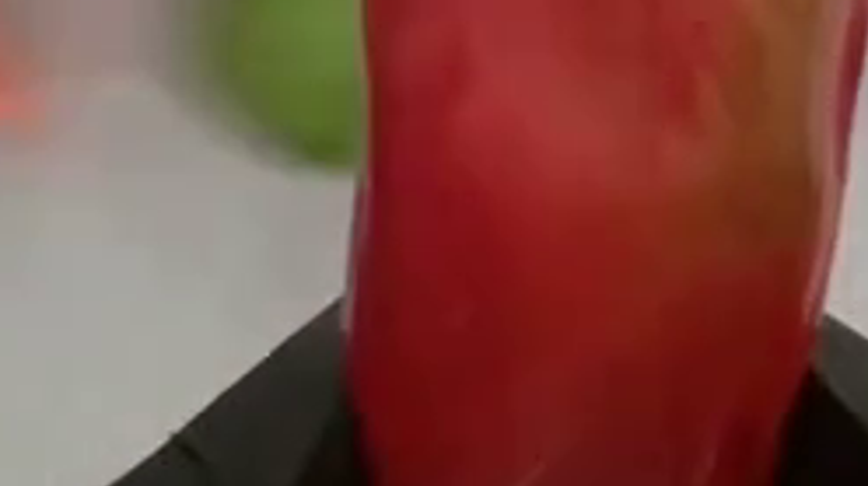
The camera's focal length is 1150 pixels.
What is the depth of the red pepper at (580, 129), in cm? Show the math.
Actual span ≈ 3.3 cm
Edges: (369, 121), (848, 141)
Apparent span = √((848 - 369)² + (141 - 121)²) = 479 px
Depth = focal length · actual span / apparent span = 1150 · 3.3 / 479 = 7.9 cm
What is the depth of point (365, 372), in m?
0.08
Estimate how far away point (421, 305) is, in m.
0.08
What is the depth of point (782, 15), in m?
0.08
